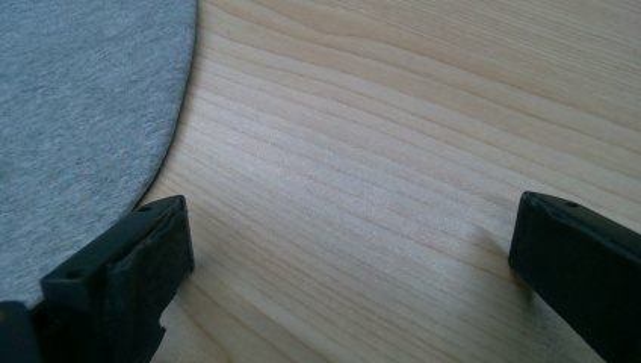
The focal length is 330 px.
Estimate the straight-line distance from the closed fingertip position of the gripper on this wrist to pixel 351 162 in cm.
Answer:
1.3

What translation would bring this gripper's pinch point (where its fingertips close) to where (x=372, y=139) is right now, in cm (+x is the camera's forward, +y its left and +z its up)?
(0.4, -1.0, 2.1)

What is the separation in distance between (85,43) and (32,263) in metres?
0.09

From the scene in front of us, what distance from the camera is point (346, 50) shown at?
0.448 ft

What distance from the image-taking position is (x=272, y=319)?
9.1cm

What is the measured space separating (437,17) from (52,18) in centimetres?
17.1

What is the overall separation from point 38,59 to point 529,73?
7.80 inches

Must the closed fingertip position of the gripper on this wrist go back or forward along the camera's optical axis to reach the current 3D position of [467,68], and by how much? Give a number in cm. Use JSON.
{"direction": "forward", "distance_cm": 1.9}

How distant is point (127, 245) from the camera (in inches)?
2.38

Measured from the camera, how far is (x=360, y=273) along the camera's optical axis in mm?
97

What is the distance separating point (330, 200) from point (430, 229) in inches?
1.28

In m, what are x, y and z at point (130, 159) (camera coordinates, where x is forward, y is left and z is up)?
(0.111, 0.064, 0.007)

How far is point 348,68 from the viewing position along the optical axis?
13.2cm

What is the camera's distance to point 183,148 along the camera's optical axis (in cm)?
11.6

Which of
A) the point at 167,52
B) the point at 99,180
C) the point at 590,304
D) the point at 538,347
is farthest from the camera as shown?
the point at 167,52

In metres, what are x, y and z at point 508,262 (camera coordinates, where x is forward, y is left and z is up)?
(0.097, -0.056, -0.024)

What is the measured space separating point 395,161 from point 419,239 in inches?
1.10

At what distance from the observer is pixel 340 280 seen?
9.6 cm

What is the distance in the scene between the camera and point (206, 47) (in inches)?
5.43

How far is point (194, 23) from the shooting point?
14.3 centimetres

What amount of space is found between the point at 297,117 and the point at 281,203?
35 mm

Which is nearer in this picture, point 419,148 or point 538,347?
point 538,347

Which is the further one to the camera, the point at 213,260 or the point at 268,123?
the point at 268,123

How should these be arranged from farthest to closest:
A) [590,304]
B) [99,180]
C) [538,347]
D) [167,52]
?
[167,52]
[99,180]
[538,347]
[590,304]

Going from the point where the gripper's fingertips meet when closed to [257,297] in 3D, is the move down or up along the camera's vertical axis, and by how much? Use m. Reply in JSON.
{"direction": "down", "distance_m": 0.027}

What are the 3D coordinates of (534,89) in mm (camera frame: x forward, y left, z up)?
(126, -83, 35)
